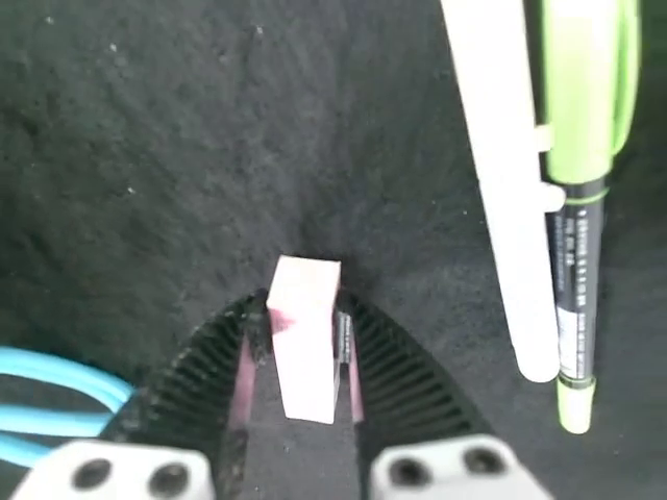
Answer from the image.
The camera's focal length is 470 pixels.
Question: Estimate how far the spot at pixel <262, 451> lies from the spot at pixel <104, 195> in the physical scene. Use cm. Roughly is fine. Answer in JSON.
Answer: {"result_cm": 12}

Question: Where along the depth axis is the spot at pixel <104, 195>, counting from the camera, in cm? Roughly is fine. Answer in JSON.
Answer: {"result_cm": 12}

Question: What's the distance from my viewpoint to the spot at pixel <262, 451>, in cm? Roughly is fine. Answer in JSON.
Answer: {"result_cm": 19}

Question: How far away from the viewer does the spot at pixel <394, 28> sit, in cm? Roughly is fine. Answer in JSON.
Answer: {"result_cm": 9}

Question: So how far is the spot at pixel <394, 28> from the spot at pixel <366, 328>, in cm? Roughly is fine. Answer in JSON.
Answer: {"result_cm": 7}

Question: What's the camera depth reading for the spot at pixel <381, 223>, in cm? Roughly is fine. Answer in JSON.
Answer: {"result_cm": 12}

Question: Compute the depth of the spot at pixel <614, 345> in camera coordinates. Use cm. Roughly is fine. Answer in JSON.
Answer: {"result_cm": 14}

